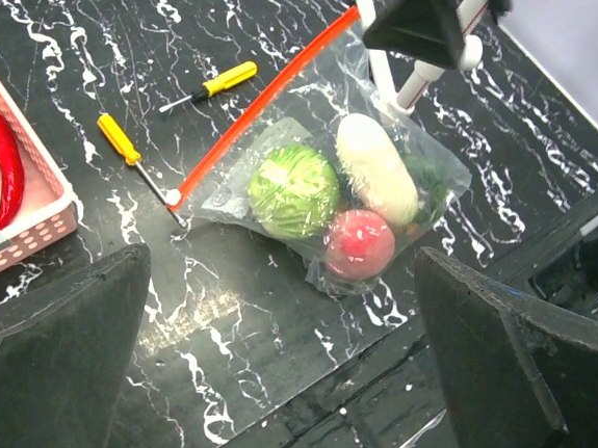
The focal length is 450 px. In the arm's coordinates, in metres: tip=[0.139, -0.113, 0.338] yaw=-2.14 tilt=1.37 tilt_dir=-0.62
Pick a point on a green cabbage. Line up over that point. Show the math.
Green cabbage: pixel (293, 189)
Spot straight below the gripper: (207, 376)
Gap right in the picture ~ 0.066 m
Gap up in the picture ~ 0.167 m
Picture right, in the arm's axes = (cos(yaw), sin(yaw)) = (cos(-2.14), sin(-2.14)) = (-0.539, -0.842)
Picture up, in the arm's axes = (-sin(yaw), cos(yaw)) = (0.842, -0.539)
Move = gap right * picture right + gap up * picture up = 0.066 * (-0.539, -0.842) + 0.167 * (0.842, -0.539) = (0.105, -0.146) m
Goal = tip + move = (0.139, -0.113) + (0.105, -0.146) = (0.244, -0.259) m
Distance to move = sqrt(0.105**2 + (-0.146)**2) = 0.180 m
Lined up before the move (within 0.02 m)? 0.180 >= 0.02, so no
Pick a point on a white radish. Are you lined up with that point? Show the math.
White radish: pixel (382, 183)
Spot straight below the gripper: (207, 376)
Gap right in the picture ~ 0.156 m
Gap up in the picture ~ 0.178 m
Picture right, in the arm's axes = (cos(yaw), sin(yaw)) = (cos(-2.14), sin(-2.14)) = (-0.539, -0.842)
Picture up, in the arm's axes = (-sin(yaw), cos(yaw)) = (0.842, -0.539)
Move = gap right * picture right + gap up * picture up = 0.156 * (-0.539, -0.842) + 0.178 * (0.842, -0.539) = (0.066, -0.227) m
Goal = tip + move = (0.139, -0.113) + (0.066, -0.227) = (0.205, -0.340) m
Distance to move = sqrt(0.066**2 + (-0.227)**2) = 0.236 m
Lined up (within 0.02 m)? 0.236 >= 0.02, so no
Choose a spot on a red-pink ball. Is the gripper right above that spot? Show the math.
Red-pink ball: pixel (361, 243)
Spot straight below the gripper: (207, 376)
Gap right in the picture ~ 0.132 m
Gap up in the picture ~ 0.114 m
Picture right, in the arm's axes = (cos(yaw), sin(yaw)) = (cos(-2.14), sin(-2.14)) = (-0.539, -0.842)
Picture up, in the arm's axes = (-sin(yaw), cos(yaw)) = (0.842, -0.539)
Move = gap right * picture right + gap up * picture up = 0.132 * (-0.539, -0.842) + 0.114 * (0.842, -0.539) = (0.025, -0.173) m
Goal = tip + move = (0.139, -0.113) + (0.025, -0.173) = (0.164, -0.286) m
Distance to move = sqrt(0.025**2 + (-0.173)**2) = 0.175 m
Lined up (within 0.02 m)? 0.175 >= 0.02, so no
